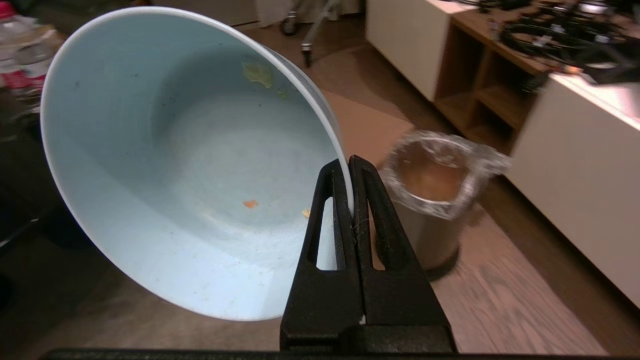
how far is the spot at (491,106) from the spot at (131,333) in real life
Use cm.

About 116.1 centimetres.

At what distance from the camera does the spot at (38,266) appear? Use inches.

About 37.6 inches.

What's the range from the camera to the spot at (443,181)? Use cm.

About 78.5 centimetres.

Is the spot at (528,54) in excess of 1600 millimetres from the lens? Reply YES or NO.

NO.

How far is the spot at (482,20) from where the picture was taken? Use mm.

About 944 millimetres.

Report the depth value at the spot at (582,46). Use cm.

About 70.4 centimetres.

